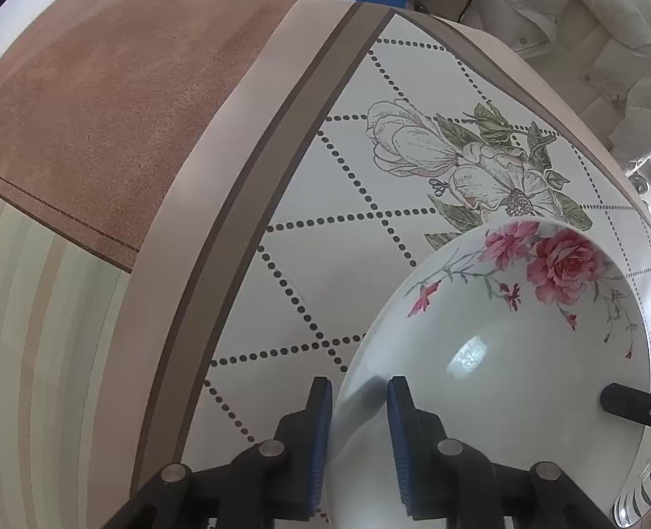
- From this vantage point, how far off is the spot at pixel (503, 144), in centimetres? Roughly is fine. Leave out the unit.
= 19
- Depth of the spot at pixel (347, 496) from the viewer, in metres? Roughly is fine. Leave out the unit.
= 0.10
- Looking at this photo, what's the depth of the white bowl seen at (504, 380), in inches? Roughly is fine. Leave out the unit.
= 5
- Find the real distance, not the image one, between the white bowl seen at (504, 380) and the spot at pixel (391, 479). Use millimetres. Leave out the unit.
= 75
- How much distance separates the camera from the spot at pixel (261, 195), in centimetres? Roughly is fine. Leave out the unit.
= 17
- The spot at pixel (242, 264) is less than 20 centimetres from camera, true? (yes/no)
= yes
